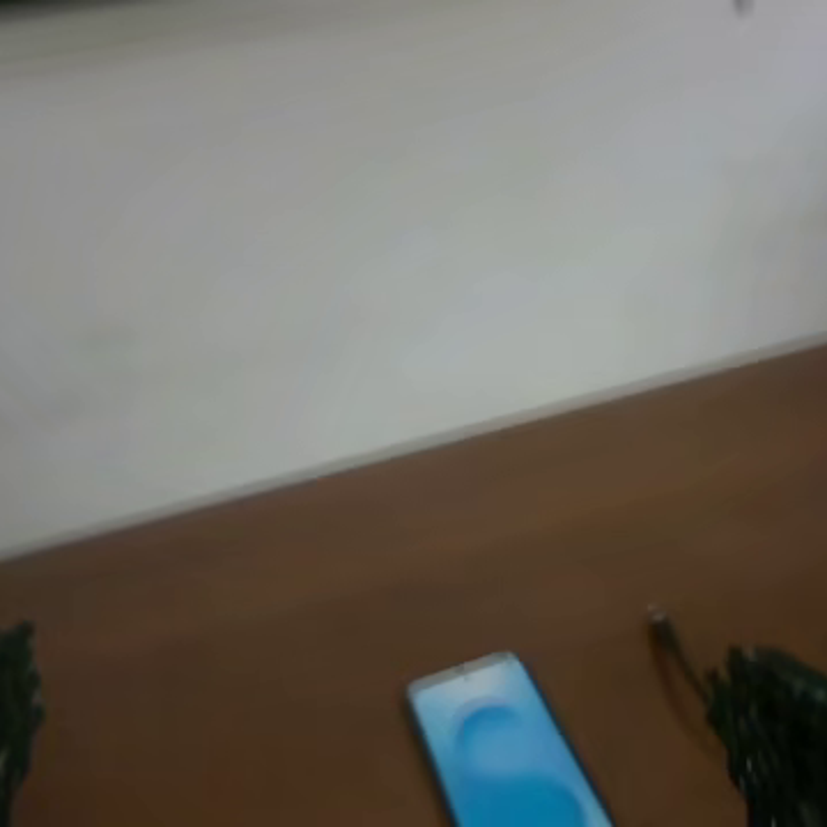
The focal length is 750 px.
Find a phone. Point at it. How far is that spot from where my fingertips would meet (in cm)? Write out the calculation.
Where the fingertips would meet: pixel (384, 678), depth ≈ 9.5 cm
Phone: pixel (511, 773), depth ≈ 40.4 cm
Forward = object depth − fingertip depth = 40.4 − 9.5 = 30.9 cm
Right of the fingertips ≈ 6.6 cm
Down from the fingertips ≈ 16.1 cm
Distance = √(forward² + right² + down²) = √(30.9² + 6.6² + 16.1²) = 35.5 cm
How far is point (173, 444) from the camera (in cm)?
62.5
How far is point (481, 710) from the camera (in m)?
0.44
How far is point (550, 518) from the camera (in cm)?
58.5
